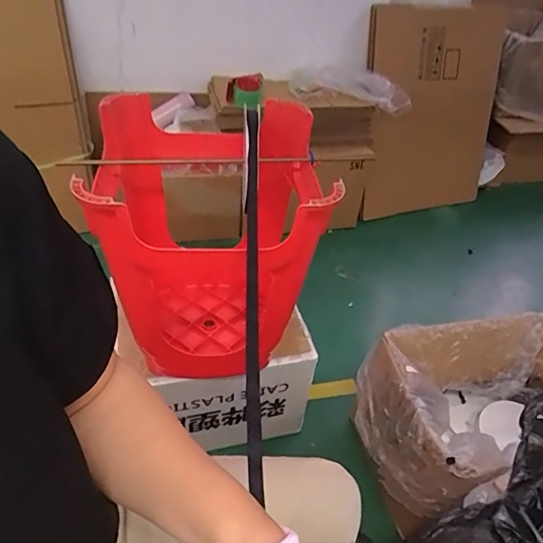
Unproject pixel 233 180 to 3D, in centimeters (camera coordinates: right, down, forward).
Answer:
(-13.5, -32.3, 166.3)

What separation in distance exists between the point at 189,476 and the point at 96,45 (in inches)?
62.80

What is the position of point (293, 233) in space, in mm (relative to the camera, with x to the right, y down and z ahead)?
(31, -54, 664)

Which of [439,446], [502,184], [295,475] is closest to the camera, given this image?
[295,475]

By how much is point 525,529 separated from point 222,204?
1323 mm

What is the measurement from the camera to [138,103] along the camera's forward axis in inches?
33.99

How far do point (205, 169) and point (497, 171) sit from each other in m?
1.409

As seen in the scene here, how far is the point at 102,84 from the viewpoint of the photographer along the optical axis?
162.5 centimetres

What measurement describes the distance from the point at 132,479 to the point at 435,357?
2.838 feet

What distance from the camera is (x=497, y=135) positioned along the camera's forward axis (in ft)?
7.021

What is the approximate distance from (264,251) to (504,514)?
1.538 feet

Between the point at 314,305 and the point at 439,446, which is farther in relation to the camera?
the point at 314,305

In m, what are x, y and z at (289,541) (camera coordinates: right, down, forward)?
(0.012, 0.180, 0.313)

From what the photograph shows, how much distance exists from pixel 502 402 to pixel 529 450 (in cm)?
53.5

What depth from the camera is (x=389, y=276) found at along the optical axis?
1731 mm

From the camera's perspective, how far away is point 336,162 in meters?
1.929

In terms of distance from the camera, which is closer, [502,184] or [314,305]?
[314,305]

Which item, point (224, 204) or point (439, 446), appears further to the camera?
point (224, 204)

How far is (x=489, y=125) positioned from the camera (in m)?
2.146

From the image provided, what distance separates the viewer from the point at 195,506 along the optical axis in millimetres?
327

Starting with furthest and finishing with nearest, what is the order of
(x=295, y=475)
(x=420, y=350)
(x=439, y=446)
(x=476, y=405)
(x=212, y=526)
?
1. (x=476, y=405)
2. (x=420, y=350)
3. (x=439, y=446)
4. (x=295, y=475)
5. (x=212, y=526)

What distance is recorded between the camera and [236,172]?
1.620 meters

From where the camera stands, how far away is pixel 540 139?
204.3 centimetres
